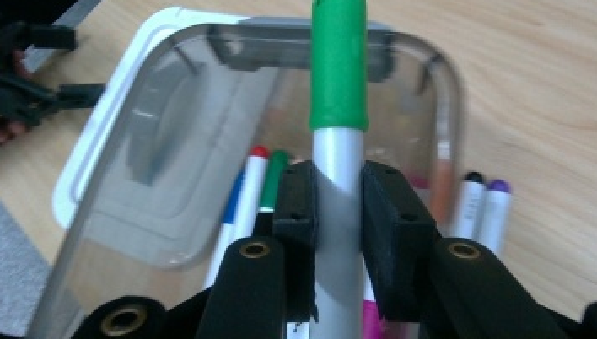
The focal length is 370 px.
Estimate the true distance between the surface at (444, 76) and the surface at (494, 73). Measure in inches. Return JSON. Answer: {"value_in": 6.4}
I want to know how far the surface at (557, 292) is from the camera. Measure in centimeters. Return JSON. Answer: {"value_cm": 22.7}
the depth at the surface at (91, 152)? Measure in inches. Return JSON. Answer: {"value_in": 13.6}
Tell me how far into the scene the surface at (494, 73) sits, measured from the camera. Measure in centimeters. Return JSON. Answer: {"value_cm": 28.7}
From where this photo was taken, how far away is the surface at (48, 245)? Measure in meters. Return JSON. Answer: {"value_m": 0.328}
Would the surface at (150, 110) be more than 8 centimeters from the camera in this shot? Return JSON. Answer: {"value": true}
